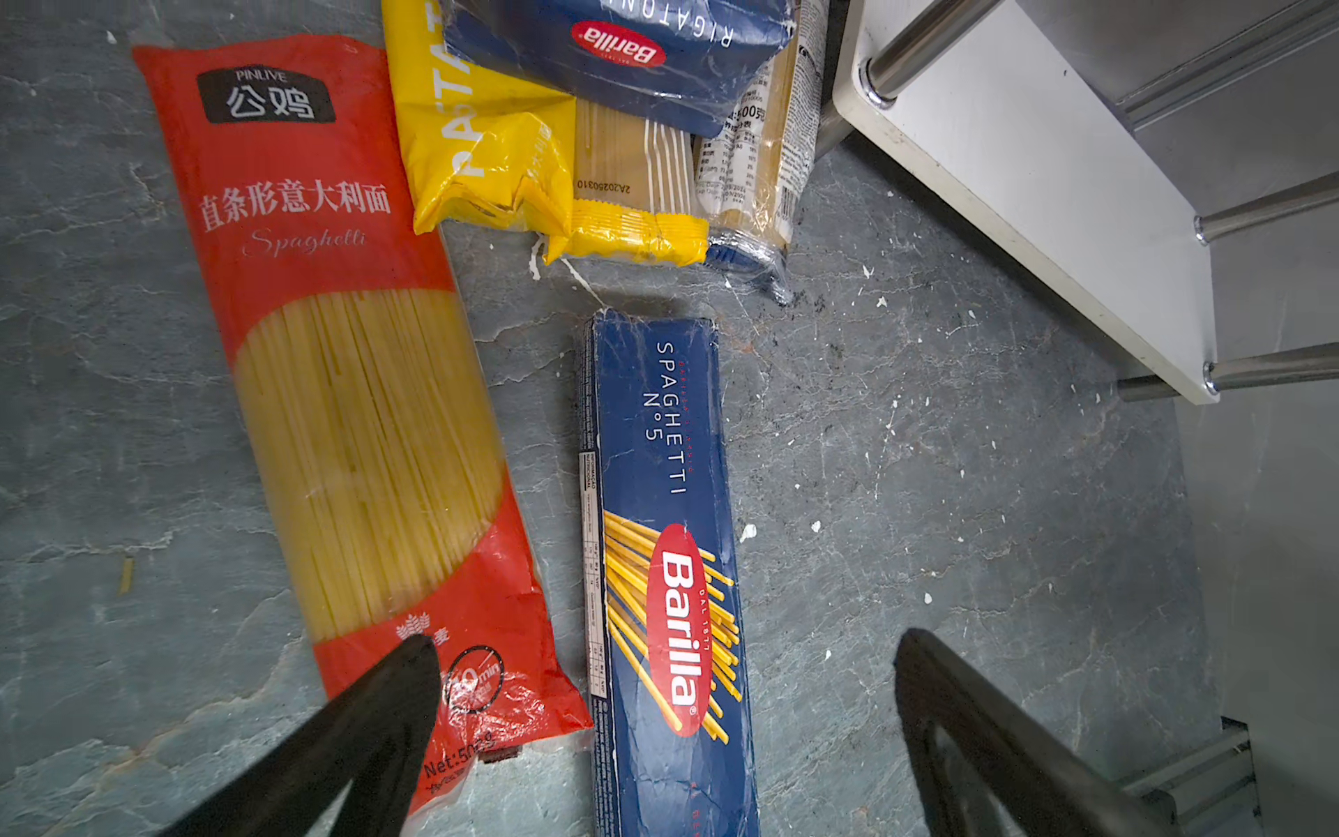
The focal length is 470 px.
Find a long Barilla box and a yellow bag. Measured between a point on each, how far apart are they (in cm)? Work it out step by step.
Long Barilla box: at (676, 786), depth ≈ 19.7 cm
Yellow bag: at (485, 126), depth ≈ 19.1 cm
Difference across the image ≈ 26.8 cm
Depth difference = 19.7 − 19.1 = 0.6 cm
Distance = √(difference across the image² + depth difference²) = √(26.8² + 0.6²) = 26.8 cm
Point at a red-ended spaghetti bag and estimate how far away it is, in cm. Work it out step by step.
Pixel: (332, 291)
Opposite edges: (253, 43), (474, 758)
Apparent span = √((474 − 253)² + (758 − 43)²) = 748 px
Real span ≈ 26.1 cm
Distance from the camera = focal length × real span ÷ apparent span = 470 × 26.1 ÷ 748 = 16.4 cm
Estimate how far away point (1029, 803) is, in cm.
6.3
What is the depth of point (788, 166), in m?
0.282
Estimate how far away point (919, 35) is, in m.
0.248
